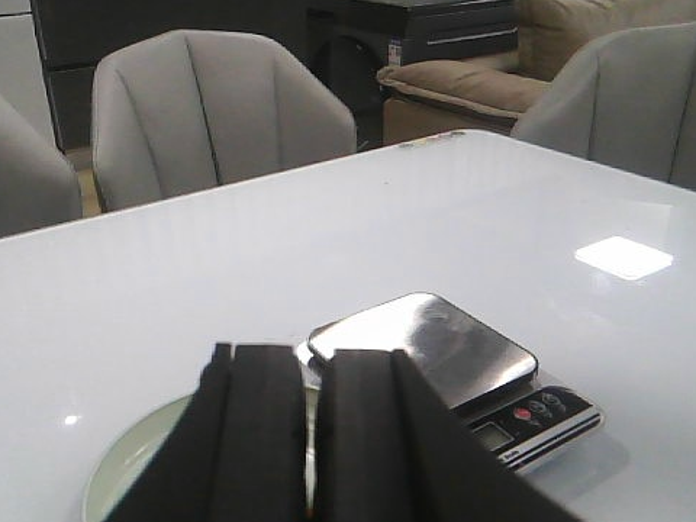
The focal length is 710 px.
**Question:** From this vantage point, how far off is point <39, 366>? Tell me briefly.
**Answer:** That's 0.610 m.

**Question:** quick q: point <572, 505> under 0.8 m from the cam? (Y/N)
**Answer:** Y.

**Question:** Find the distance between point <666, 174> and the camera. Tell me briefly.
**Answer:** About 1.239 m.

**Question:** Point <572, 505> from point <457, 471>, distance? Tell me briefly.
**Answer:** I'd say 0.428 m.

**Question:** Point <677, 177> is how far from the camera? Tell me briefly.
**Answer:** Somewhere near 1.234 m.

